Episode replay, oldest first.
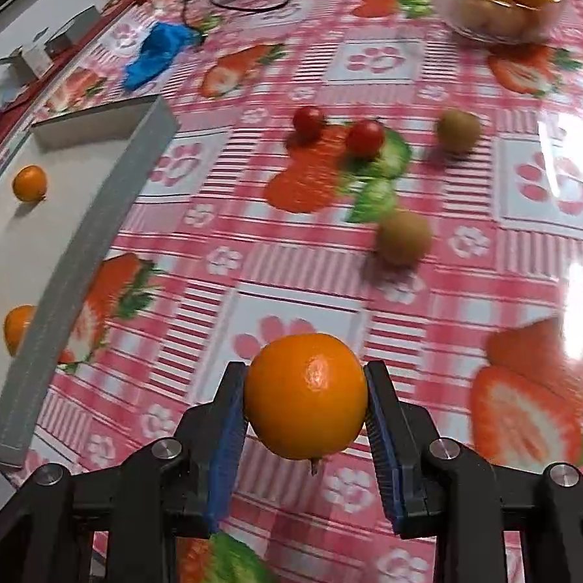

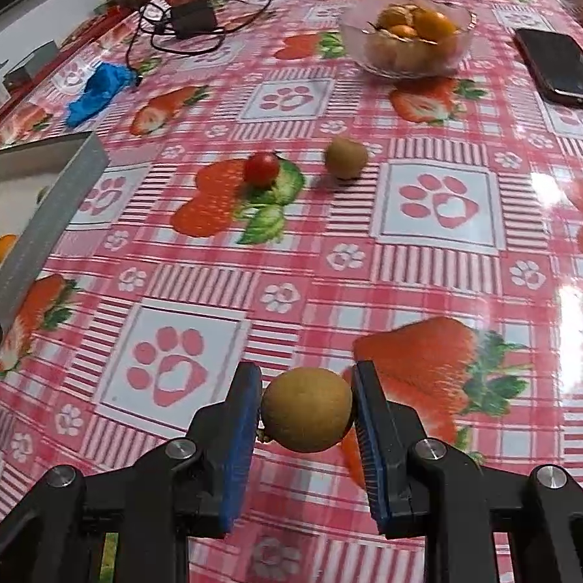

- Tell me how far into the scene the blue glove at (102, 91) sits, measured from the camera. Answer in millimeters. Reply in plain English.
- From the lens, the blue glove at (102, 91) is about 411 mm away.
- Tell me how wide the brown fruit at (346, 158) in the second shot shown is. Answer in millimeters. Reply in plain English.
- The span of the brown fruit at (346, 158) in the second shot shown from edge to edge is 26 mm.
